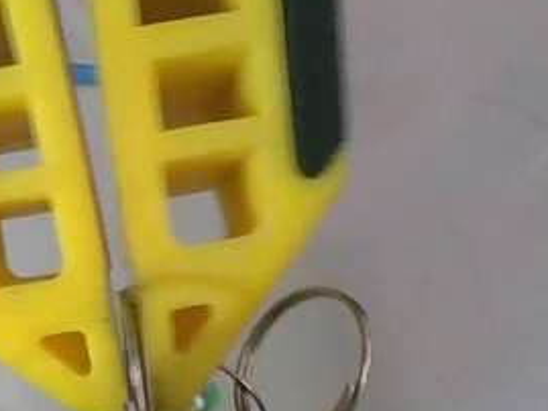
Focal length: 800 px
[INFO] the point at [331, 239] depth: 38.9 cm
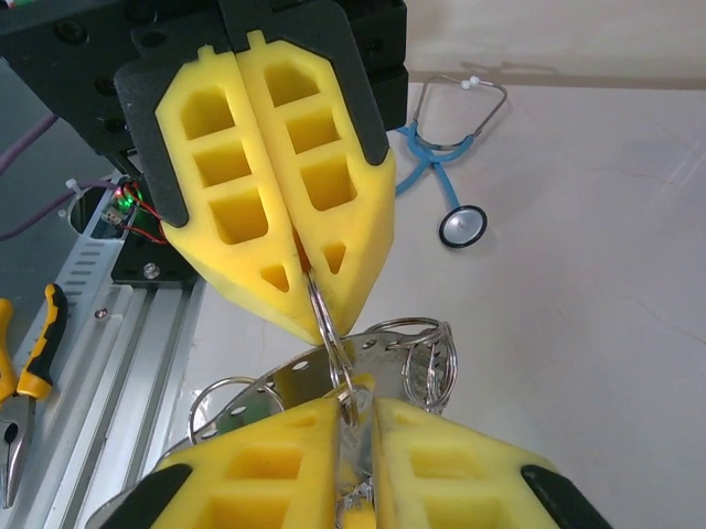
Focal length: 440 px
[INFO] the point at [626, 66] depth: 63.5 cm
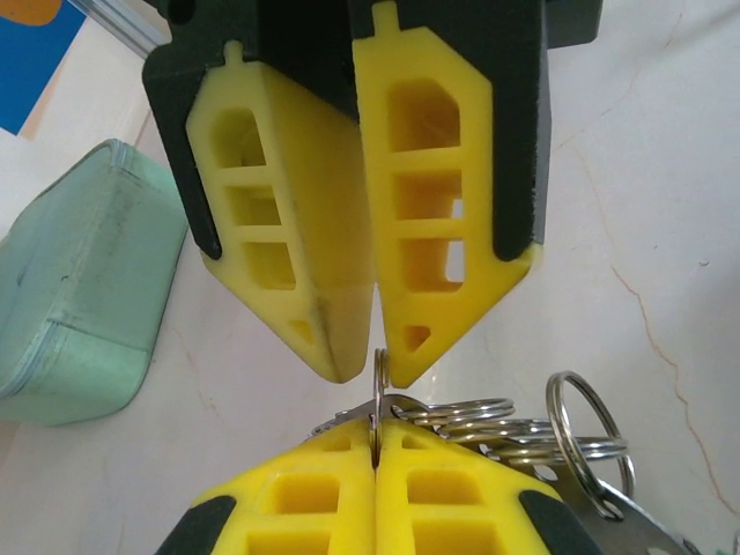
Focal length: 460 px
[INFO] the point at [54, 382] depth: 34.4 cm
